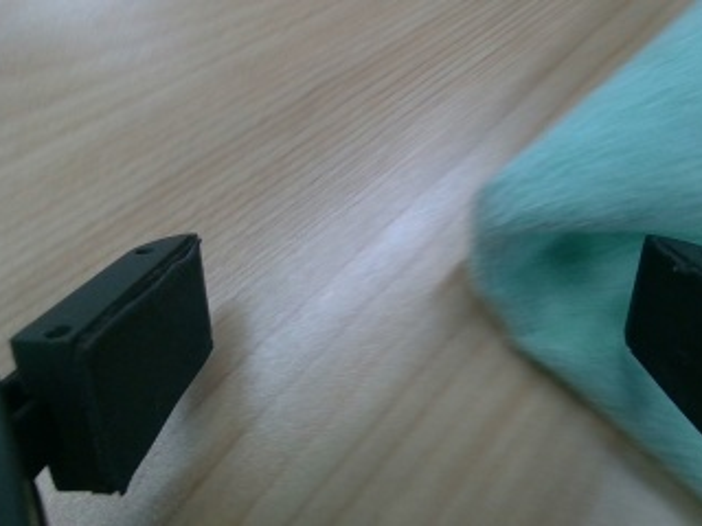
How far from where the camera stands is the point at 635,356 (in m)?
0.090

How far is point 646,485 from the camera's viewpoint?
0.330 feet

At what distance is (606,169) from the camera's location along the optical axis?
0.300ft

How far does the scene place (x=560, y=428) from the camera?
10.5 centimetres

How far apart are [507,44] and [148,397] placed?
14.2 cm

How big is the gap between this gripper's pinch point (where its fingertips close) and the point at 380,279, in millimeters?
13

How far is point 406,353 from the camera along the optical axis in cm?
11.0

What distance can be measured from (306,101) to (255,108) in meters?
0.014

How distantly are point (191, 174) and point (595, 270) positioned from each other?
3.98 inches

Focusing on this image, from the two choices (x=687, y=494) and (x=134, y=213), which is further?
(x=134, y=213)

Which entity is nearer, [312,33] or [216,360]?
[216,360]

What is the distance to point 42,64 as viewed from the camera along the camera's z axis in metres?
0.138

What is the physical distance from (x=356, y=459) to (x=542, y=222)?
6.3cm

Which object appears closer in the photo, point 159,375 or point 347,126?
point 159,375

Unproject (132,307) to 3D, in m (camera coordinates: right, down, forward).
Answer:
(-0.032, 0.007, 0.072)

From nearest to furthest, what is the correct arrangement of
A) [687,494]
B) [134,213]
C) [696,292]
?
[696,292], [687,494], [134,213]

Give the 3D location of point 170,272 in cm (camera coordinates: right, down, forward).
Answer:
(-3.0, 0.2, 8.1)

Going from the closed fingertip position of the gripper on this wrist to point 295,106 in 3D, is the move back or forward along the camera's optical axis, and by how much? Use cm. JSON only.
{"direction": "forward", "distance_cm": 2.4}

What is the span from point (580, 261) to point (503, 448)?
1.76 inches

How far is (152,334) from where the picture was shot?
0.252 ft

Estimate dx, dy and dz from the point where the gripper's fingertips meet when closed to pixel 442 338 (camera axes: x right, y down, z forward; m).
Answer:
(0.003, 0.012, 0.000)

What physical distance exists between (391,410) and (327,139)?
0.074 metres

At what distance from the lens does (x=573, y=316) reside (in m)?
0.098

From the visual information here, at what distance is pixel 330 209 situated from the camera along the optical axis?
124mm

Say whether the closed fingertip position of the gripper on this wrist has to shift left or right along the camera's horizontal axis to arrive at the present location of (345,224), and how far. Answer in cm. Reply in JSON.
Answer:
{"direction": "left", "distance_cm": 2.0}

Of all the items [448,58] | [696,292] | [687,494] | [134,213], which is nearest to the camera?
[696,292]

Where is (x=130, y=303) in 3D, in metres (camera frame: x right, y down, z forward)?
(-0.032, 0.006, 0.072)
